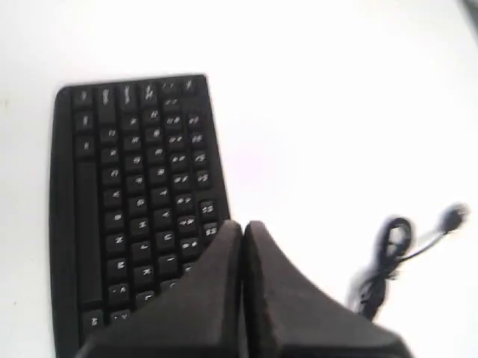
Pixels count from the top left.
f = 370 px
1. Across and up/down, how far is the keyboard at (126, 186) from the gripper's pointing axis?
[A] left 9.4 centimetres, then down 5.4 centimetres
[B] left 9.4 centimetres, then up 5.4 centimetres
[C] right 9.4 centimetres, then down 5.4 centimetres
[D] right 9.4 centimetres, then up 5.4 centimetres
[A] left 9.4 centimetres, then down 5.4 centimetres
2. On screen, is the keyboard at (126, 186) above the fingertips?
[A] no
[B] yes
[B] yes
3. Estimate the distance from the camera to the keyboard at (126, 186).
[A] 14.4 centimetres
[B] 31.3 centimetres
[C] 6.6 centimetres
[B] 31.3 centimetres
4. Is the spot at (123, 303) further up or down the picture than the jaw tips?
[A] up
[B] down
[B] down
